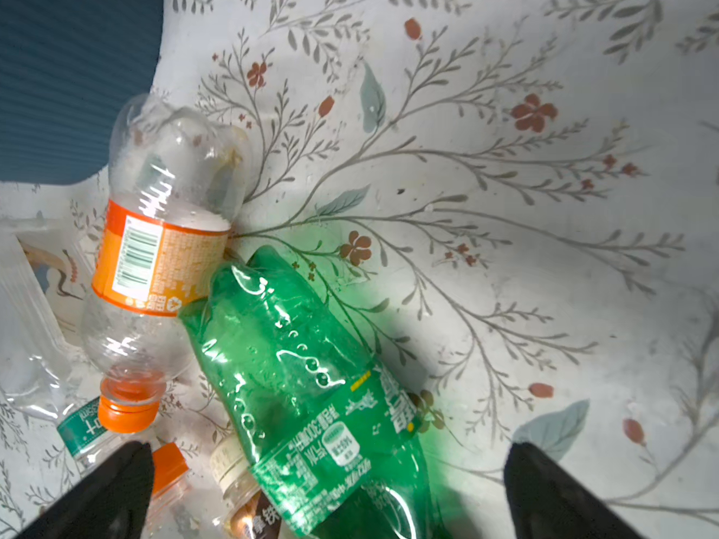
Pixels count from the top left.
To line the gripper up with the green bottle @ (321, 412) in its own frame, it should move 0.002 metres to the left and 0.030 metres down.
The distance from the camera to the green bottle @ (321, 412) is 0.145 metres.
